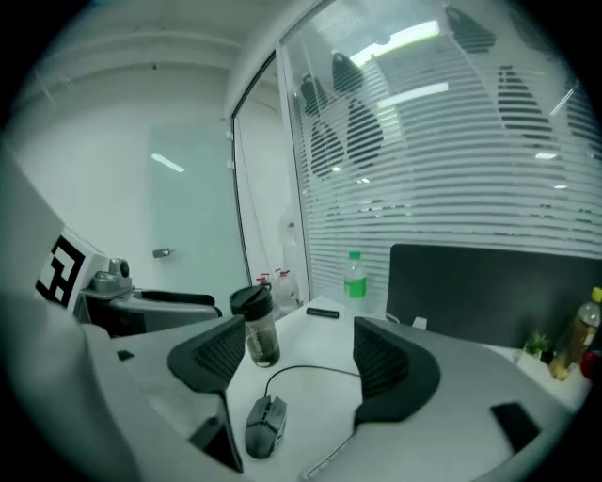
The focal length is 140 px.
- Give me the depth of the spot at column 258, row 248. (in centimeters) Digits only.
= 166.1
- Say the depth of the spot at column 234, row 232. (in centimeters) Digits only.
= 125.8
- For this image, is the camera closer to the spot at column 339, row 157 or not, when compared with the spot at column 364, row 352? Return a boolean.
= False
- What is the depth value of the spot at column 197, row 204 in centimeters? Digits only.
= 103.4
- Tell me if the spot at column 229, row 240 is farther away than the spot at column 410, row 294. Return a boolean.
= True
